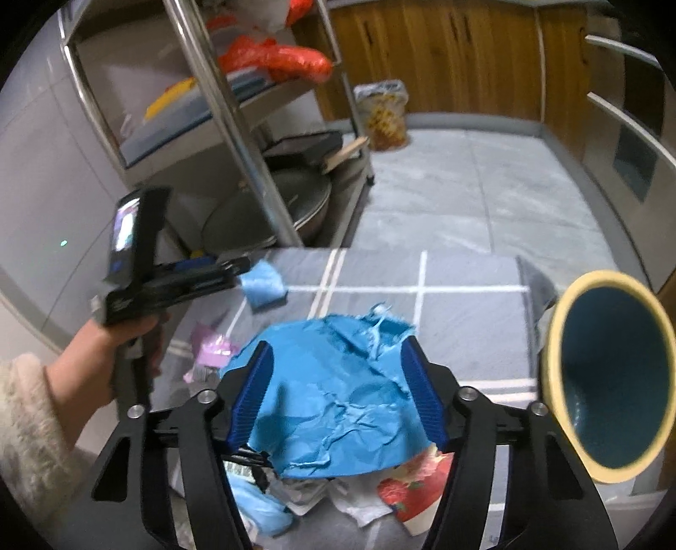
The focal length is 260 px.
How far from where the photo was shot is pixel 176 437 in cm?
6.0

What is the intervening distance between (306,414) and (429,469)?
126 millimetres

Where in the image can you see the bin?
(609, 377)

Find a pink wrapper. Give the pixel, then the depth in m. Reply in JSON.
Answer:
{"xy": [209, 351], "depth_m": 0.204}

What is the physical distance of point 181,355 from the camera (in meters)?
0.334

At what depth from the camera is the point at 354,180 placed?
2.415ft

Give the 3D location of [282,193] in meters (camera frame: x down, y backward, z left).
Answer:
(-0.195, -0.558, 0.129)

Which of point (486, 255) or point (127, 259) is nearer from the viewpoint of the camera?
point (127, 259)

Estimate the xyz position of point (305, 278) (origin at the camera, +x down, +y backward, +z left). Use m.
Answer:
(-0.001, -0.369, 0.048)

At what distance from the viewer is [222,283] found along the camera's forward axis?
211 millimetres

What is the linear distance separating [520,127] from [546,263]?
0.925 m

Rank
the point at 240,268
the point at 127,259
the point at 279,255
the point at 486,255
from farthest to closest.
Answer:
1. the point at 279,255
2. the point at 486,255
3. the point at 240,268
4. the point at 127,259

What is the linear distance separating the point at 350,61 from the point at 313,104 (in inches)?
12.55

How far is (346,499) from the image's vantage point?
0.541 ft

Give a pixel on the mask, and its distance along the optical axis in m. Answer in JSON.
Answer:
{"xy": [262, 288], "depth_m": 0.331}

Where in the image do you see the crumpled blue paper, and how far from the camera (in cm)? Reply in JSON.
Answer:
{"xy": [338, 394], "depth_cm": 13.7}

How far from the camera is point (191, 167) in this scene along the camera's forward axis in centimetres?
60.1

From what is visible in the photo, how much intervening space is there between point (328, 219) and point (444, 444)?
2.004 feet

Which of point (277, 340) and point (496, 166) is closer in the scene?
point (277, 340)

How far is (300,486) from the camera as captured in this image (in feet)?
0.560

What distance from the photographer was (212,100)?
0.236m
